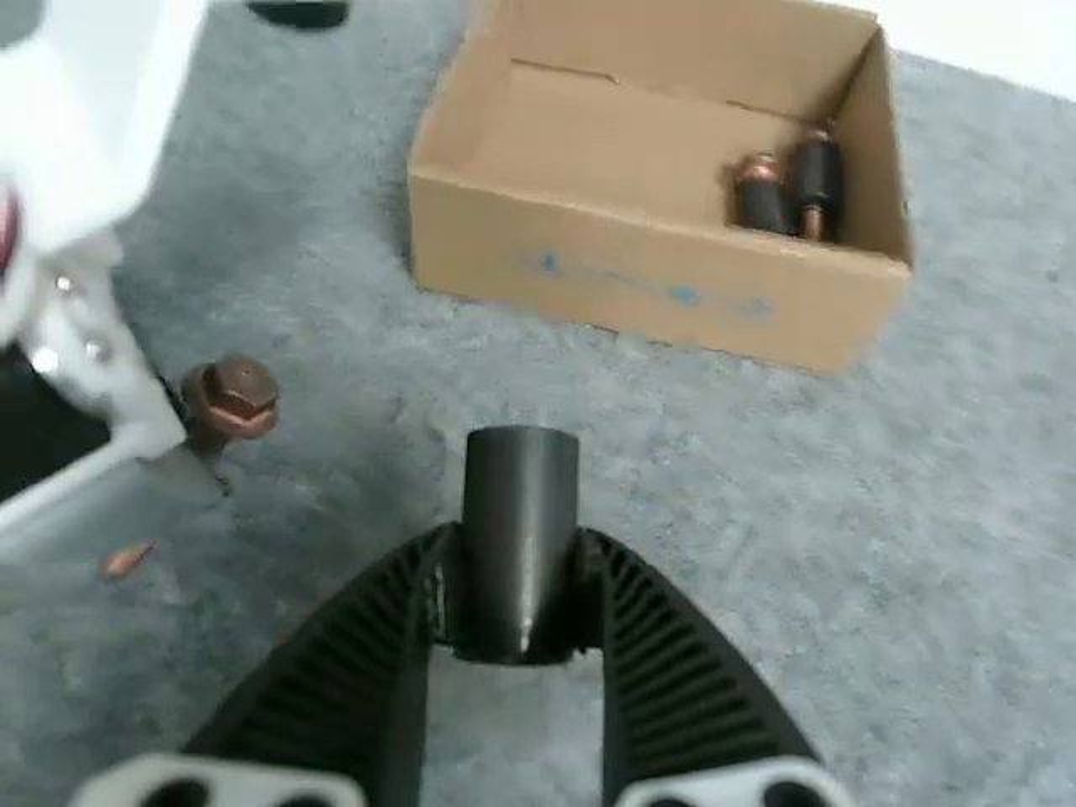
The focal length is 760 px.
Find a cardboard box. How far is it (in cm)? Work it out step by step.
Location: (639, 286)
Opposite edges: (425, 111), (907, 204)
Span in pixels = √((907 − 425)² + (204 − 111)²) = 491 px
Actual span ≈ 15.6 cm
Depth = focal length × actual span / span in pixels = 760 × 15.6 / 491 = 24.1 cm
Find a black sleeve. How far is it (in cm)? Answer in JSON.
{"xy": [518, 506], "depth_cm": 11.4}
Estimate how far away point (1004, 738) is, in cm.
19.8
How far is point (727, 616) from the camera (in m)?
0.208
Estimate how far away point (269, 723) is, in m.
0.079
